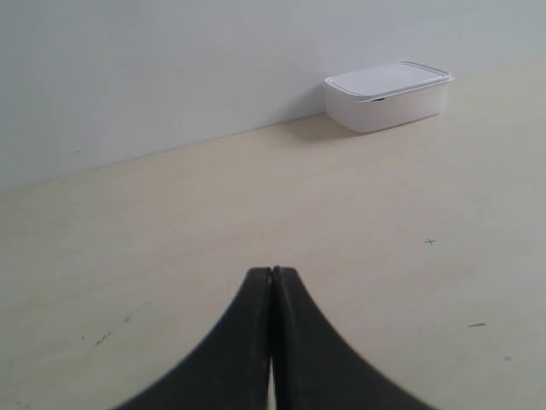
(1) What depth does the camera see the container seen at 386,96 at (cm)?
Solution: 64.0 centimeters
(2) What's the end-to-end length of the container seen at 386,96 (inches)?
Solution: 8.0 inches
